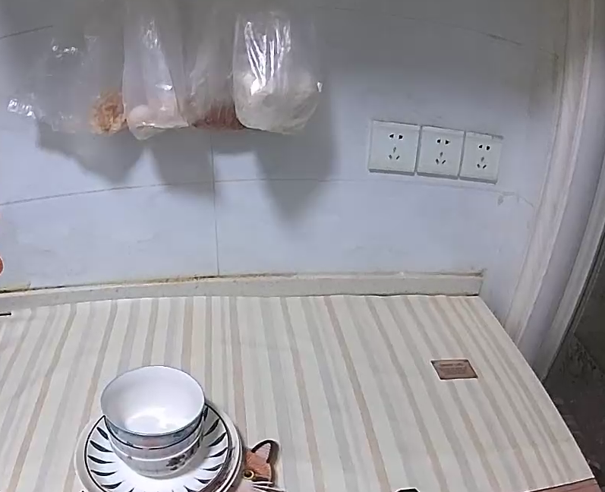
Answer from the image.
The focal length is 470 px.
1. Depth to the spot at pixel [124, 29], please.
roughly 0.593 m
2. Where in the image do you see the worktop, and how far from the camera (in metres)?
[387, 391], 0.720 m
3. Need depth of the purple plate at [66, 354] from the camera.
purple plate not visible
